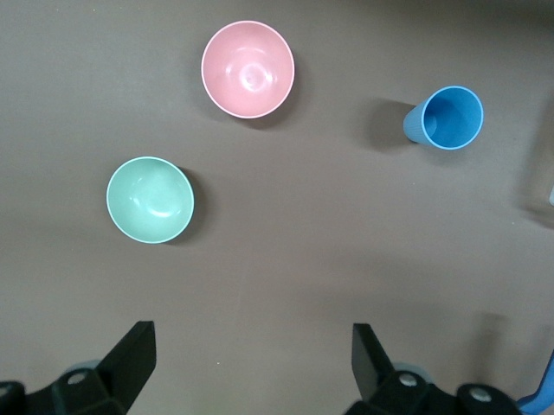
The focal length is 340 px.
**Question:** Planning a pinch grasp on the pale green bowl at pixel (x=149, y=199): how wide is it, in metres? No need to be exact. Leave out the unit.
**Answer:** 0.13

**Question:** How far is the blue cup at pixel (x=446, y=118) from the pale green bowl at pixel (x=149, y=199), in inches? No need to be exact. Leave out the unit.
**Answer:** 19

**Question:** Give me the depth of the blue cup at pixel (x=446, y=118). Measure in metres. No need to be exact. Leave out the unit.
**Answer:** 0.51

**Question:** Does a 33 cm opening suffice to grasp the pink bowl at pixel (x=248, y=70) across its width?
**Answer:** yep

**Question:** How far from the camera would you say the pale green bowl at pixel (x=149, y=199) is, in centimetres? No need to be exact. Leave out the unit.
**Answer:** 56

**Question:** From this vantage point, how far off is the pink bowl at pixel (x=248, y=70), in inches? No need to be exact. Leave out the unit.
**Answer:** 20

